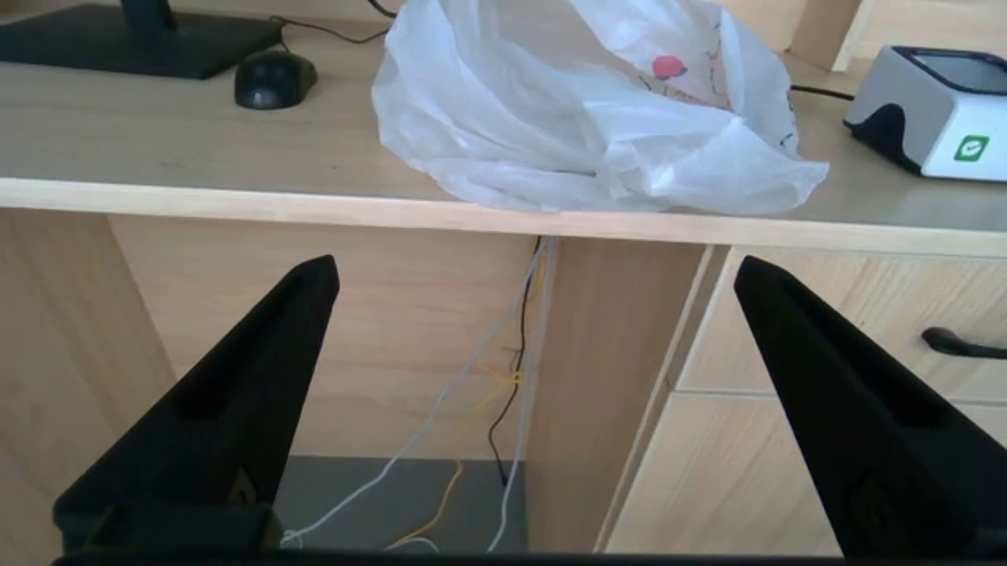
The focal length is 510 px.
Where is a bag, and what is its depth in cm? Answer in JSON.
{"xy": [582, 102], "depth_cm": 20.9}
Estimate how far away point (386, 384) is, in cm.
104.3
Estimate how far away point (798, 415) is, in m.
0.101
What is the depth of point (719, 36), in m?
0.374
